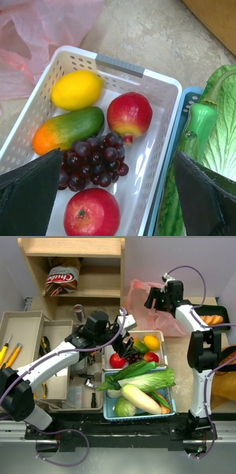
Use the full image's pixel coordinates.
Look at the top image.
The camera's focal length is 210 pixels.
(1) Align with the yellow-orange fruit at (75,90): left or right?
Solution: left
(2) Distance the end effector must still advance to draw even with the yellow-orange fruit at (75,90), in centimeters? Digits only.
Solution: 17.8
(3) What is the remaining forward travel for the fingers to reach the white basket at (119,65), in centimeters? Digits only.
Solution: 20.2
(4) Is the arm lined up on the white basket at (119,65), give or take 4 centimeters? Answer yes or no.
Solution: no
